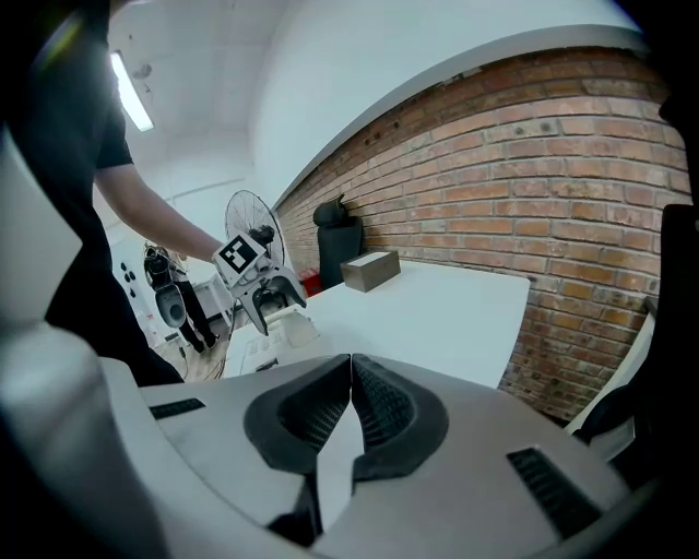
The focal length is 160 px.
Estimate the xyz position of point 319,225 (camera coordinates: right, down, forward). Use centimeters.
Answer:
(-22.1, -35.4, 115.6)

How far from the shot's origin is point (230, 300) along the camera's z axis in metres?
2.52

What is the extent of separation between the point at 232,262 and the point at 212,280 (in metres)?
2.69

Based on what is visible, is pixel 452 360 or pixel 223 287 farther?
pixel 223 287

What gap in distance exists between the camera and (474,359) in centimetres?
22.8

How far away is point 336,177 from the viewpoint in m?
1.04

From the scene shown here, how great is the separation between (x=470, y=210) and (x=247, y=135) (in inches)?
145.98

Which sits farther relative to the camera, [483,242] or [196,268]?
[196,268]

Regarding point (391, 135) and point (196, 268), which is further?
point (196, 268)

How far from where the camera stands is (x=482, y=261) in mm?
521

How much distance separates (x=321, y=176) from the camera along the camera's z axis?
3.873ft

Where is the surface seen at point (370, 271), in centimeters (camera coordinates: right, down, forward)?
(7.3, -1.1, 57.4)

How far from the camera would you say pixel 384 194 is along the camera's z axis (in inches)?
30.88

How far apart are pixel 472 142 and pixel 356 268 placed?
0.60 meters

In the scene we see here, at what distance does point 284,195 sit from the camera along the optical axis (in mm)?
1744

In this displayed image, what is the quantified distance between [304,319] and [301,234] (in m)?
1.82

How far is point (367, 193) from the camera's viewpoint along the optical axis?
2.881 ft
